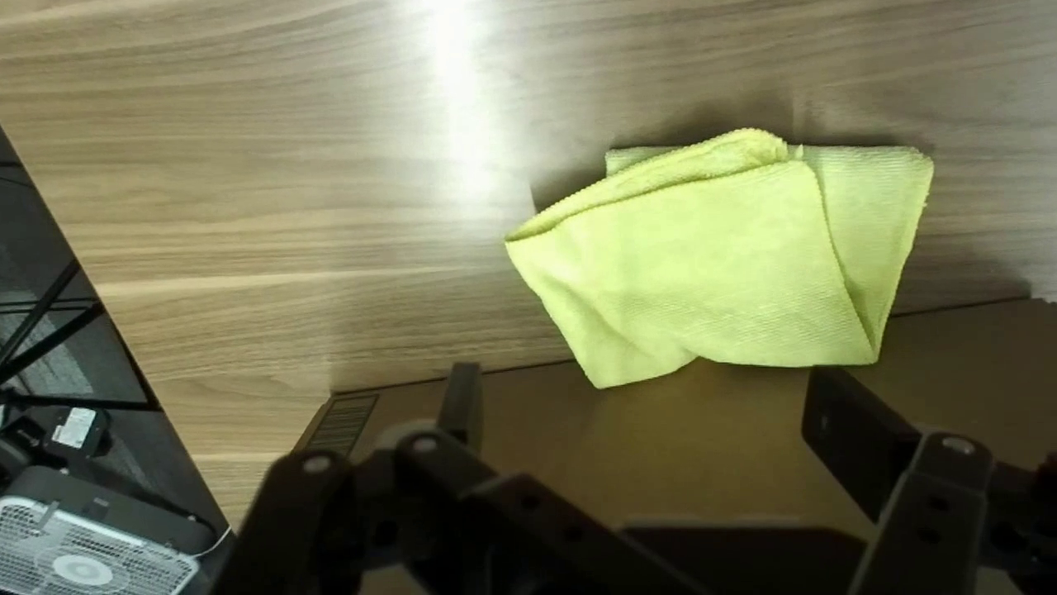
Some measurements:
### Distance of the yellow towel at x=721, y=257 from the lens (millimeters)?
323 millimeters.

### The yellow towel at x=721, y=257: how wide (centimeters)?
12.2 centimeters.

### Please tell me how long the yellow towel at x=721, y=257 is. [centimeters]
20.6 centimeters.

